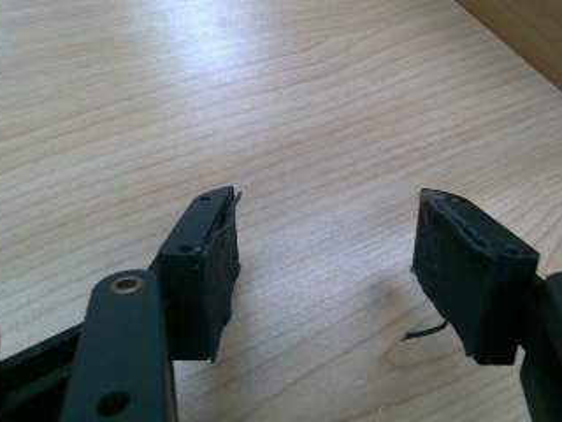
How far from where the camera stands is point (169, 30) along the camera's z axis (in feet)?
0.577

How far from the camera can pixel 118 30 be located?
175mm

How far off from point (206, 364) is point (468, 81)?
0.154 m

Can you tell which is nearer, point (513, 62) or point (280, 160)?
point (280, 160)

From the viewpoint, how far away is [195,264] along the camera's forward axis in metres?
0.068

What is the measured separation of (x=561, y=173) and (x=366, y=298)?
9.3 cm

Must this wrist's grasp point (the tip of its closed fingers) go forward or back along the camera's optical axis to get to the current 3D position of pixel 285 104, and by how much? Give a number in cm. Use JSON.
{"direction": "forward", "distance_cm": 4.1}

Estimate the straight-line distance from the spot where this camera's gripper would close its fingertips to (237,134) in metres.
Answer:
0.056

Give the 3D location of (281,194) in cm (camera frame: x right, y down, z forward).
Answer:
(0.0, -0.6, 13.0)

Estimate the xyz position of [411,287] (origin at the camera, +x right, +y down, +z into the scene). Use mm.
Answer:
(40, 23, 114)

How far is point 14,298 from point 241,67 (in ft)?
0.388

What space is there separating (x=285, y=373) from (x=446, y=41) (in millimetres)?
165

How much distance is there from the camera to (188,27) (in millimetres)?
178

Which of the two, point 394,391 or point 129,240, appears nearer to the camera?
point 394,391

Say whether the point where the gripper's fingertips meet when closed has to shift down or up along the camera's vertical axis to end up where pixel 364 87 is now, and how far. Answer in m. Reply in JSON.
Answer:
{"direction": "up", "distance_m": 0.059}

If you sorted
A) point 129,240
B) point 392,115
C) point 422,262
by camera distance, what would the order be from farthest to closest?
point 392,115 → point 129,240 → point 422,262

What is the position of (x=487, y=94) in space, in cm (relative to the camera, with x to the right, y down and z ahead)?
(8.8, -5.0, 16.0)

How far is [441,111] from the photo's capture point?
154mm

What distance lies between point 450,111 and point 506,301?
0.107 meters

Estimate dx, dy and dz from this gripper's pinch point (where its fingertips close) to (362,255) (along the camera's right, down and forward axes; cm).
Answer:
(1.3, 0.8, 0.7)

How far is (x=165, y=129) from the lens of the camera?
144 mm

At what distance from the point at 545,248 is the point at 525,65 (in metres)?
0.095

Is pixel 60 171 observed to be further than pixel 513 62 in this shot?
No

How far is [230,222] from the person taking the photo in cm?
8.7

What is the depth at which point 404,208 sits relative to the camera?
0.129m

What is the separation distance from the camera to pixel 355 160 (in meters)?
0.139

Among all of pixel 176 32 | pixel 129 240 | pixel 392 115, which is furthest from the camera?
pixel 176 32
